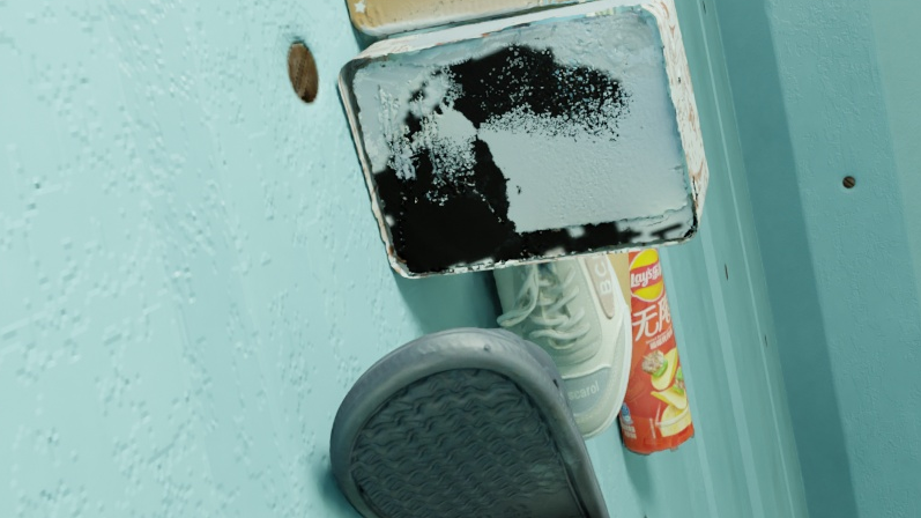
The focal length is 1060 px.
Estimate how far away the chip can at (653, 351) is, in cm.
98.9
